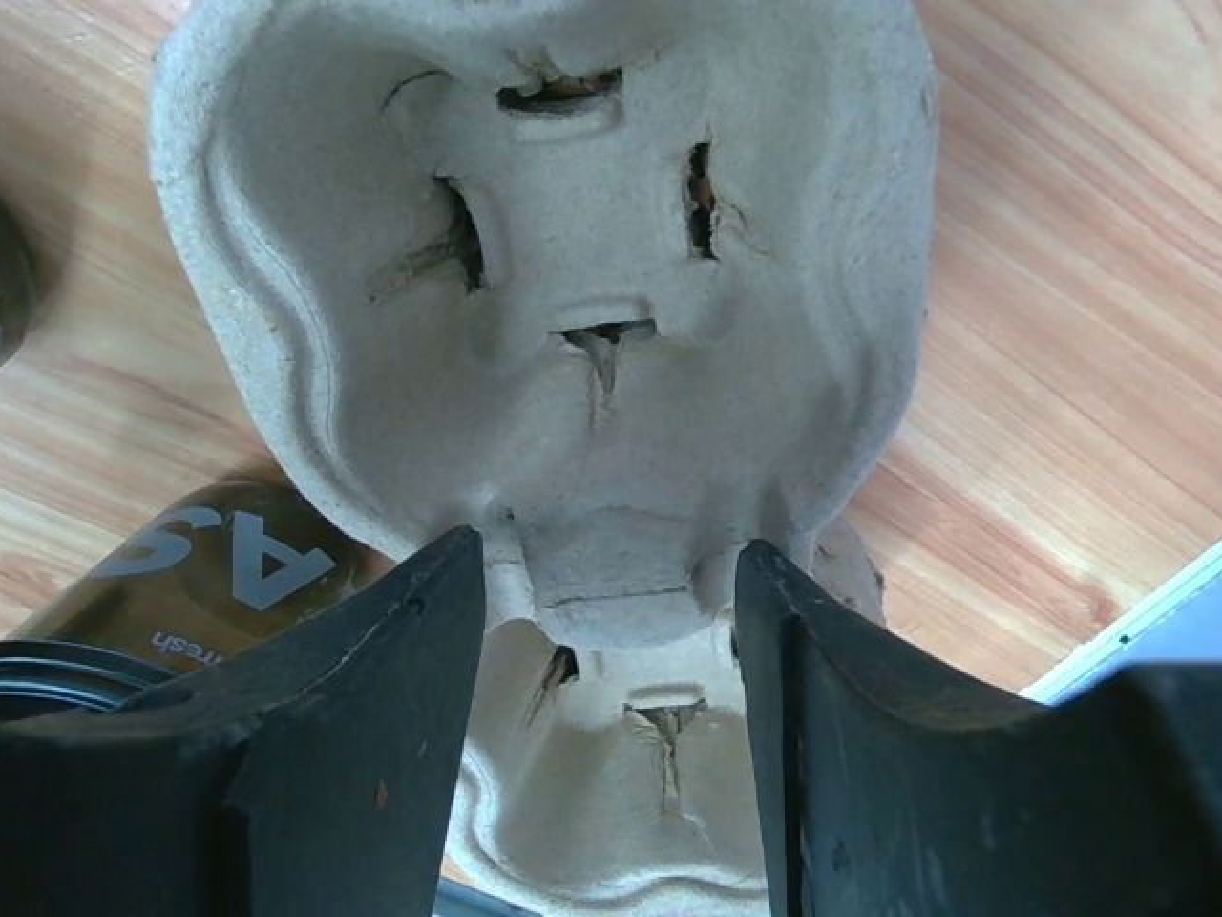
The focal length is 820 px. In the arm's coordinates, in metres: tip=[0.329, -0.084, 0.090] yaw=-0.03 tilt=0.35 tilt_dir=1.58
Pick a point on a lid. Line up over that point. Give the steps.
Lid: at (14, 679)
Going straight down, the gripper lands at: (606, 552)
Gap right in the picture ≈ -0.111 m
Gap up in the picture ≈ -0.020 m
Picture right, in the arm's axes = (cos(yaw), sin(yaw)) = (cos(-0.03), sin(-0.03)) = (1.000, -0.030)
Picture up, in the arm's axes = (-sin(yaw), cos(yaw)) = (0.030, 1.000)
Move = gap right × picture right + gap up × picture up = -0.111 × (1.000, -0.030) + (-0.020) × (0.030, 1.000) = (-0.112, -0.017) m
Goal = tip + move = (0.329, -0.084) + (-0.112, -0.017) = (0.217, -0.101) m
Length of the move = √((-0.112)² + (-0.017)²) = 0.113 m
Lined up before the move (within 0.02 m)? 0.113 ≥ 0.02, so no
